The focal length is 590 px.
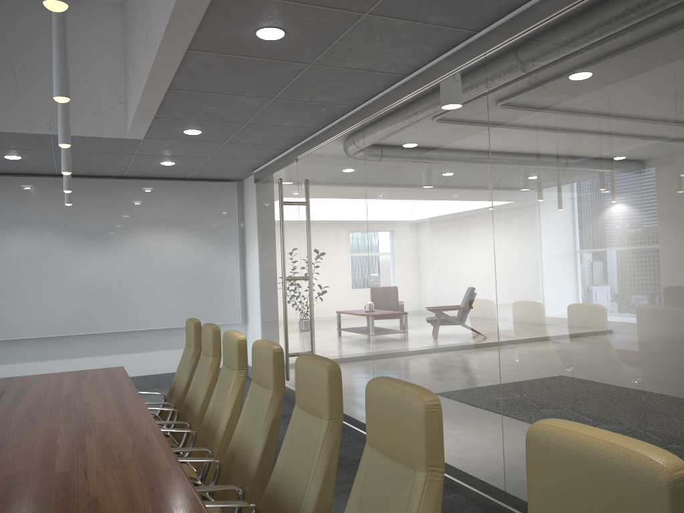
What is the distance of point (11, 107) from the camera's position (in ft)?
21.0

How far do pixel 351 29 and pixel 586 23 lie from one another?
1548 mm

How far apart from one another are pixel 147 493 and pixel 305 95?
4.08m

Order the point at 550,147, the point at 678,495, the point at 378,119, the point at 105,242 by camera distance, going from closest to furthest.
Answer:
the point at 678,495 → the point at 550,147 → the point at 378,119 → the point at 105,242

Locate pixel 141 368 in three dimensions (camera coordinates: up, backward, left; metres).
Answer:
(-1.87, -9.88, 3.34)

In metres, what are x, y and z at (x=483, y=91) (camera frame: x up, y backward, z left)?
(1.21, -4.35, -1.04)

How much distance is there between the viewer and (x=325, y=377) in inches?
104

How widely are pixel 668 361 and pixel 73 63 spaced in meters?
6.54

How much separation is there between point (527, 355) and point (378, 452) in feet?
7.04

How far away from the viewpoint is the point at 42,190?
9.19m

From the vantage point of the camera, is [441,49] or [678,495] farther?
[441,49]

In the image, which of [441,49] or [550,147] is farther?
[441,49]

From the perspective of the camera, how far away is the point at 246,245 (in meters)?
10.5

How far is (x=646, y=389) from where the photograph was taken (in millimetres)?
3171

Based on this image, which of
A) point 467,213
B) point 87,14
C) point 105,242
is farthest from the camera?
point 105,242

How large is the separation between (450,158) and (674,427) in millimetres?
2531

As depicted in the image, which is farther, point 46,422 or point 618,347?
point 46,422

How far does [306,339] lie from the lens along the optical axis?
7793 mm

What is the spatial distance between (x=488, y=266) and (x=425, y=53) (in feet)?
5.78

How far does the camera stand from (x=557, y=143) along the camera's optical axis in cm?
370

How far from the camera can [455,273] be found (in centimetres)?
472

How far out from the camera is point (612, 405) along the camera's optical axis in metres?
3.37

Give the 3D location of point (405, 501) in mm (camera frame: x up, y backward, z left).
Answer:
(-803, -1937, -209)
